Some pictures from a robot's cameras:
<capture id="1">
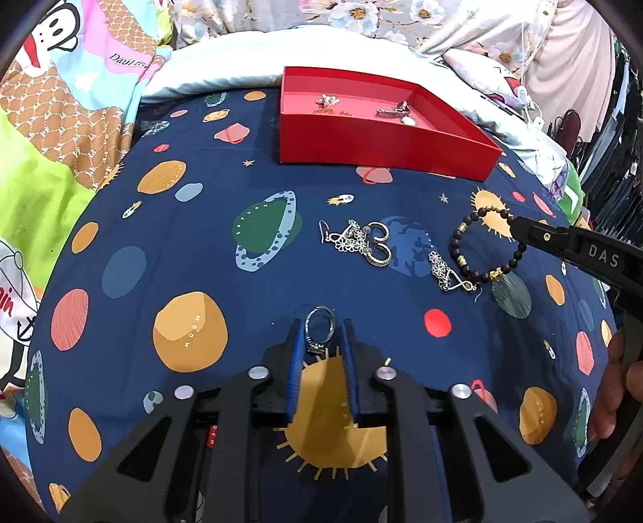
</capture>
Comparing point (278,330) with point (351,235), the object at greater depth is point (351,235).
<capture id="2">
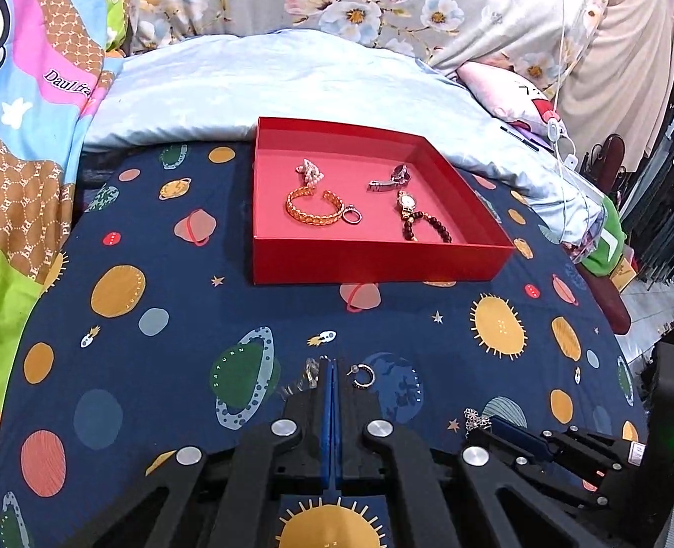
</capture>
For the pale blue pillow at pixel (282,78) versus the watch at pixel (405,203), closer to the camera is the watch.
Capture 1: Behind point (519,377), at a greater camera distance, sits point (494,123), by 0.27 m.
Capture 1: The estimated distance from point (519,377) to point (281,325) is 0.17 m.
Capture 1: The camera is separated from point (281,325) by 0.13 m.
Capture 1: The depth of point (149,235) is 0.15 m.
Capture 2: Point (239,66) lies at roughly 0.57 m from the camera.
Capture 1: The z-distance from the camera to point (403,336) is 0.13 m.
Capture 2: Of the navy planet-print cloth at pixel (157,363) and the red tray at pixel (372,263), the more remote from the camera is the red tray.
